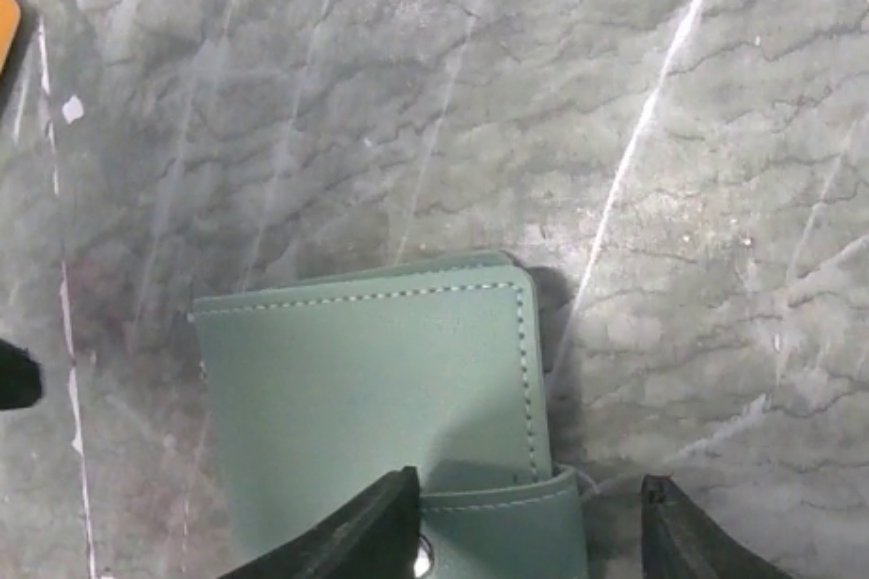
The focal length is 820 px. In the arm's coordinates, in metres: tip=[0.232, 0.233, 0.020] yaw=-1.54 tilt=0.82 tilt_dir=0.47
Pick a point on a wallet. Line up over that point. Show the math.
Wallet: at (375, 373)
Where the gripper would land: (526, 491)
Error right in the picture ≈ -0.031 m
Error up in the picture ≈ 0.021 m
Picture right, in the arm's axes = (cos(yaw), sin(yaw)) = (cos(-1.54), sin(-1.54)) = (0.031, -1.000)
Picture up, in the arm's axes = (-sin(yaw), cos(yaw)) = (1.000, 0.031)
Move = error right * picture right + error up * picture up = -0.031 * (0.031, -1.000) + 0.021 * (1.000, 0.031) = (0.020, 0.032) m
Goal = tip + move = (0.232, 0.233) + (0.020, 0.032) = (0.252, 0.265) m
Distance to move = sqrt(0.020^2 + 0.032^2) = 0.038 m
Lined up to begin with (within 0.02 m)? 0.038 >= 0.02, so no
